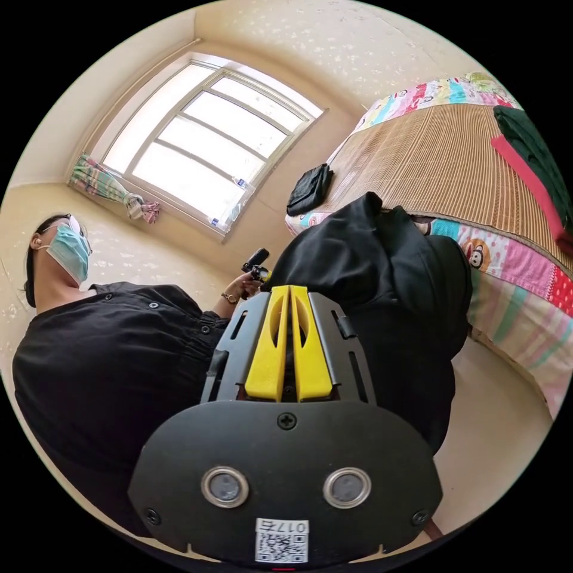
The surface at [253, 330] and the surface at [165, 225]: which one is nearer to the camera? The surface at [253, 330]
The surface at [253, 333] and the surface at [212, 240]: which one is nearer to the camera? The surface at [253, 333]
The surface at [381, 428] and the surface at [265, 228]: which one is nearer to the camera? The surface at [381, 428]
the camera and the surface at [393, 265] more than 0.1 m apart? Yes
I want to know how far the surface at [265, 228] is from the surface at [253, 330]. 1.486 m
